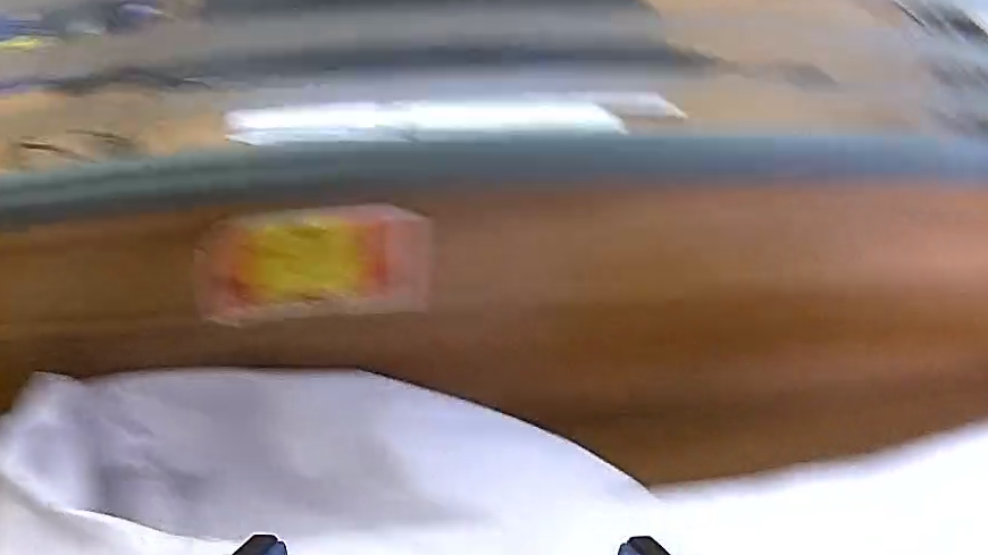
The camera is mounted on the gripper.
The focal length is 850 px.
The distance between the camera and the sticker located at column 312, row 266 comes out to 28.0 centimetres.
Taking depth into account, the white garment located at column 421, row 507 and the sticker located at column 312, row 266 are 9.0 centimetres apart.
Along its longest axis, the sticker located at column 312, row 266 measures 7.9 centimetres.
